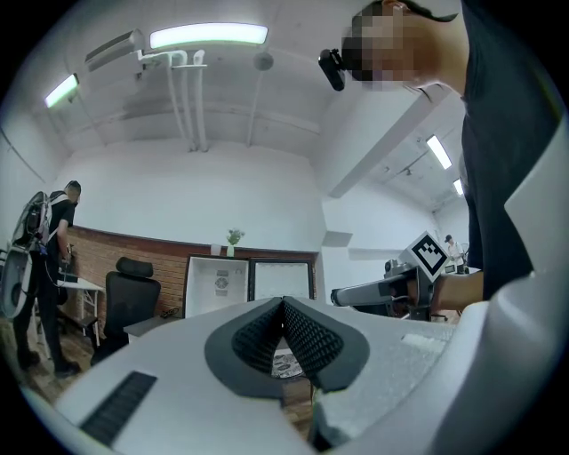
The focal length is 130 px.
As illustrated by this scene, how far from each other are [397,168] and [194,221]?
355.7 centimetres

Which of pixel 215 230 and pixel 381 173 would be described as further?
pixel 381 173

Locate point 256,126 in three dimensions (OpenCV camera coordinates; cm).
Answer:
(-41.8, -152.2, 168.7)

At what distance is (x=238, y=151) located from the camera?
1834mm

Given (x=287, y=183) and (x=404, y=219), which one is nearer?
(x=287, y=183)

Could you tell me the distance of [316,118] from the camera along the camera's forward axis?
5.571 feet

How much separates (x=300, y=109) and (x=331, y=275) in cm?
230.4

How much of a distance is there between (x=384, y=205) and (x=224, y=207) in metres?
2.782

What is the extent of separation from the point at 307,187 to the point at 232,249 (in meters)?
1.399

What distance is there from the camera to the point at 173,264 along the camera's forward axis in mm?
1220

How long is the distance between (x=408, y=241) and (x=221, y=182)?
11.403ft

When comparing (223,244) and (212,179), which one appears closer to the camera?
(223,244)

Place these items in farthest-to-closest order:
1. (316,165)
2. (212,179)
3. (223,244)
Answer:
(316,165) > (212,179) > (223,244)

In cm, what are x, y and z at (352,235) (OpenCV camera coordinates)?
(93.5, 9.4, 174.2)

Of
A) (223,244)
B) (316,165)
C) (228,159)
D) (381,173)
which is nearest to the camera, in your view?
(223,244)

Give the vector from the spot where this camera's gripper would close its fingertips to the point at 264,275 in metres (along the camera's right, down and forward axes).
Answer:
(-0.134, 0.238, 0.695)

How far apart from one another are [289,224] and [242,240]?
0.583 metres

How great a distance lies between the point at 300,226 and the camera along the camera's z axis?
1651 millimetres

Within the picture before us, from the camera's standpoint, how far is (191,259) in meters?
0.762

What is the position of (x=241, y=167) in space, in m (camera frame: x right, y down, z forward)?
(-0.605, -0.863, 1.733)

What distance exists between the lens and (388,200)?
7.899 feet

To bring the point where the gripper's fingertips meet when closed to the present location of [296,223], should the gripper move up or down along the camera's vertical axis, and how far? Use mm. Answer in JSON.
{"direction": "up", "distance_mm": 123}

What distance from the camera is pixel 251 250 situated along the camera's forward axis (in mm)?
1427

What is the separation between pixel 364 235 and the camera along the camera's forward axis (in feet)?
5.975

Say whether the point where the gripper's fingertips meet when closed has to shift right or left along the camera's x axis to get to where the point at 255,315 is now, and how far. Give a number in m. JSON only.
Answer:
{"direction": "left", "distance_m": 0.026}

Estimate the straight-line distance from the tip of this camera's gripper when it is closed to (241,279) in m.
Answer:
1.018

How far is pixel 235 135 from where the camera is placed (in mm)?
1795
